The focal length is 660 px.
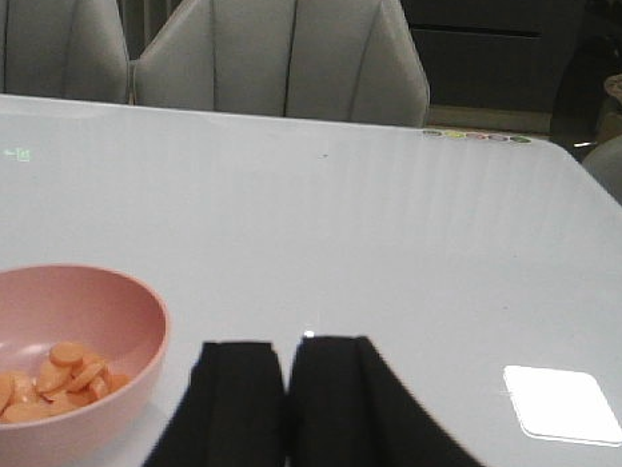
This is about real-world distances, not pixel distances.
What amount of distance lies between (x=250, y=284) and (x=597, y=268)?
0.975 ft

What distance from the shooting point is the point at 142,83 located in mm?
1031

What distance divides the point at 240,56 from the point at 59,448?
2.978 feet

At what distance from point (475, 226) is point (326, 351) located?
0.537 meters

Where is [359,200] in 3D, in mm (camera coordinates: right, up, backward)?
(48, 33, -657)

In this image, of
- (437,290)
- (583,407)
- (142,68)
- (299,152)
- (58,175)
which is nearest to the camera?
(583,407)

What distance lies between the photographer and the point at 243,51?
111.4cm

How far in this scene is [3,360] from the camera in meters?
0.372

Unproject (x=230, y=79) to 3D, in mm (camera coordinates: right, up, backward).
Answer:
(-139, 266, -1118)

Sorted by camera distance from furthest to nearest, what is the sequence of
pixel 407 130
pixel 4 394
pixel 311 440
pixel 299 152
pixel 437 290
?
pixel 407 130 > pixel 299 152 > pixel 437 290 > pixel 4 394 > pixel 311 440

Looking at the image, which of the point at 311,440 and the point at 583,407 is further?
the point at 583,407

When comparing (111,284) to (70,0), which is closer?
(111,284)

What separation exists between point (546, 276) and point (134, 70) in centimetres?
73.3

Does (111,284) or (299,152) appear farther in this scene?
(299,152)

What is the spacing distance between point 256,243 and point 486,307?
19.1 centimetres

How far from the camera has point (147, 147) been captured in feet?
2.420

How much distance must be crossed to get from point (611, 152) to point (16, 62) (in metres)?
0.951

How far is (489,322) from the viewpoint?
0.487 metres

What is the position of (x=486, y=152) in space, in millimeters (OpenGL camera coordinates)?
(212, 98, -808)

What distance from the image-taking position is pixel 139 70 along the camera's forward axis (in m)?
1.027

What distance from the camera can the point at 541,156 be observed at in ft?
2.661

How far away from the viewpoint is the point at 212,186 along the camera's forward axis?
65.5cm

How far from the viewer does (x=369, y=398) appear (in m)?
0.098
